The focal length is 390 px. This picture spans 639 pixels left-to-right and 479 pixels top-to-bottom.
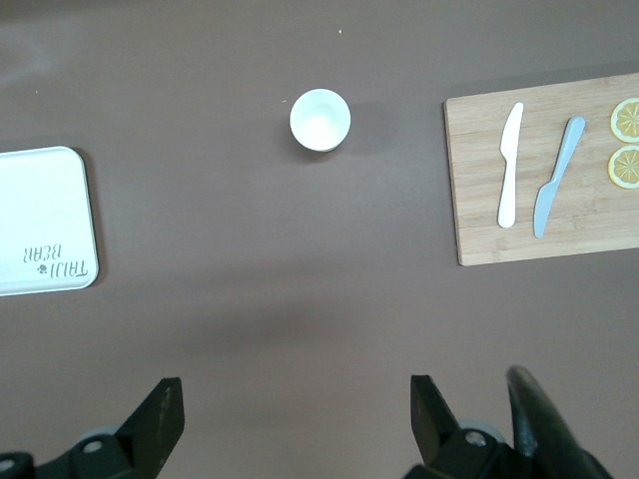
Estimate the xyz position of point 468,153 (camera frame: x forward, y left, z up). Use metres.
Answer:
(0.543, -0.207, 0.124)

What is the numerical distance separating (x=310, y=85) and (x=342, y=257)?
0.843ft

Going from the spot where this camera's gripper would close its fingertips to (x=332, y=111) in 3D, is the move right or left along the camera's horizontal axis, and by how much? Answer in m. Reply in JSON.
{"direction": "right", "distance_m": 0.026}

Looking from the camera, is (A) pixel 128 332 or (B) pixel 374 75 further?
(A) pixel 128 332

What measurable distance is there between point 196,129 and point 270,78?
133 mm

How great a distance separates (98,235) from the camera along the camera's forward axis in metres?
0.598

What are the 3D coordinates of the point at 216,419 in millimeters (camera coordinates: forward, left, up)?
(606, 167, -282)

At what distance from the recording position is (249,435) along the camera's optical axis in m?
0.604

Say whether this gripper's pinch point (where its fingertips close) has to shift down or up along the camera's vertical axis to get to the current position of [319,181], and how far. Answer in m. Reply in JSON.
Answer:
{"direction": "up", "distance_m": 0.148}

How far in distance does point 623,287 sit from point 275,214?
0.516 m

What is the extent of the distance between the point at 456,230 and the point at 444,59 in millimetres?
243

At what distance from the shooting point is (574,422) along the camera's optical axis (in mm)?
569

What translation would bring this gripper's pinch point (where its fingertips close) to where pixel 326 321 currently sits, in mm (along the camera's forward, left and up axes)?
(419, -18, -62)

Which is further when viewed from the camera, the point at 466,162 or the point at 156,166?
the point at 156,166

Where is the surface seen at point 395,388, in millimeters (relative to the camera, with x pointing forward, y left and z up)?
(583, -112, -224)

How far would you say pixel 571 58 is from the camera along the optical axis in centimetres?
53.4

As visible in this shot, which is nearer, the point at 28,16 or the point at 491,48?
the point at 491,48

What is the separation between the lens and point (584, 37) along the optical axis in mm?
531

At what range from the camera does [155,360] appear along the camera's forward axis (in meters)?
0.605

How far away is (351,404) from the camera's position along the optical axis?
0.589 m

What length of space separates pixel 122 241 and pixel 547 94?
0.659m

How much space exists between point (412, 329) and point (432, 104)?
0.330 m

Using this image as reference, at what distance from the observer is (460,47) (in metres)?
0.543

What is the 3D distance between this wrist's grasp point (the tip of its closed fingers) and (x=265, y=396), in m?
0.477

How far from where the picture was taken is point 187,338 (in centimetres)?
59.9
